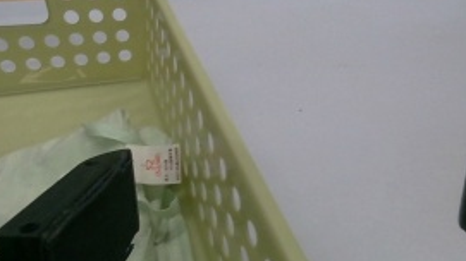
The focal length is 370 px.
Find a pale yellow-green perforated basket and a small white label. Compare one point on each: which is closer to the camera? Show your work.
Pale yellow-green perforated basket: at (0, 86), depth ≈ 25.1 cm
Small white label: at (157, 162), depth ≈ 18.9 cm
Depths: 18.9 < 25.1
Closer to the camera: small white label
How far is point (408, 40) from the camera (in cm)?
39.7
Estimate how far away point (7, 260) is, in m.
0.058
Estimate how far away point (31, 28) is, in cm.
23.8
